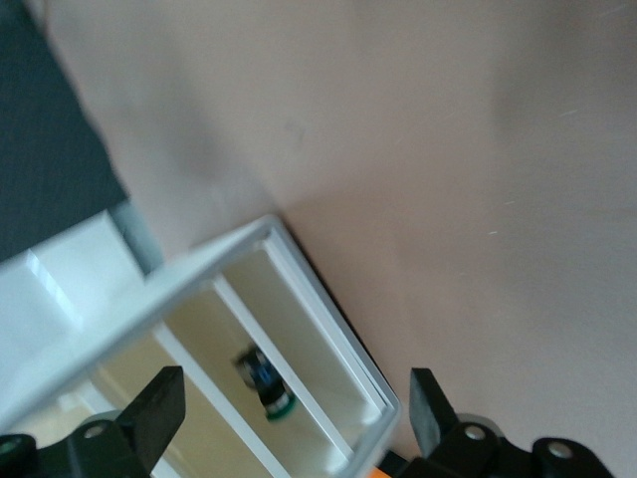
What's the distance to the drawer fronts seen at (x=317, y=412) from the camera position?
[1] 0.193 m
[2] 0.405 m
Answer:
2
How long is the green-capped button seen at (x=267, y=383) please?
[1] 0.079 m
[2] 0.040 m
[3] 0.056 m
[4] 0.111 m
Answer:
1
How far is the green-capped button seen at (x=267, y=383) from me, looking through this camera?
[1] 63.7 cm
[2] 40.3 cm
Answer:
2
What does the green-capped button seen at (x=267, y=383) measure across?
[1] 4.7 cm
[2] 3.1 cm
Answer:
2
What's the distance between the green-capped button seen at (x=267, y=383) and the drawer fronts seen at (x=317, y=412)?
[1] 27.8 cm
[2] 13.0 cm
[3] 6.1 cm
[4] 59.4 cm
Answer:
3
